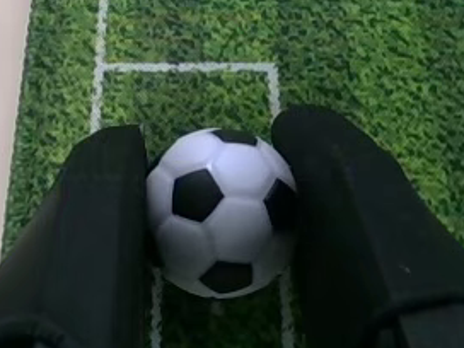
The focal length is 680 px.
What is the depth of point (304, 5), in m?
0.121
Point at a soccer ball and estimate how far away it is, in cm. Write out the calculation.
Location: (226, 214)
Edges: (220, 132), (220, 299)
Apparent size = 299 − 132 = 167 px
Actual size ≈ 2.0 cm
Depth = focal length × actual size ÷ apparent size = 680 × 2.0 ÷ 167 = 8.1 cm
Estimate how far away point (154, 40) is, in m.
0.117
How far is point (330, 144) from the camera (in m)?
0.081
